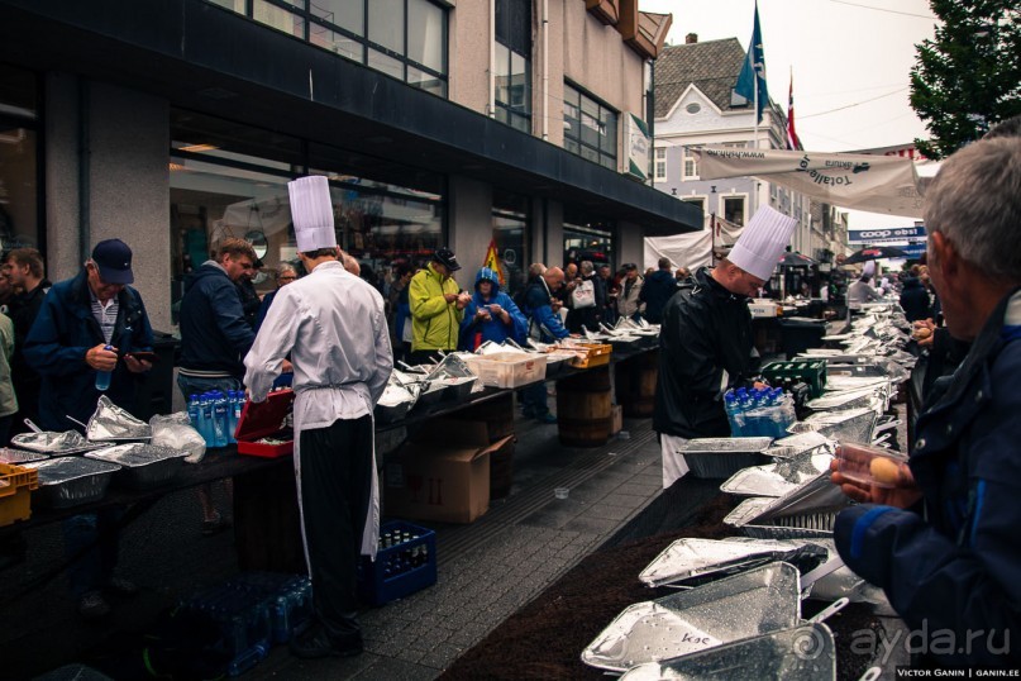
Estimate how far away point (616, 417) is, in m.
9.078
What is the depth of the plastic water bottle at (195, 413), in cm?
402.0
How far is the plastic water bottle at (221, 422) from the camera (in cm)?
407.4
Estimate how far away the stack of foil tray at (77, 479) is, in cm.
300.0
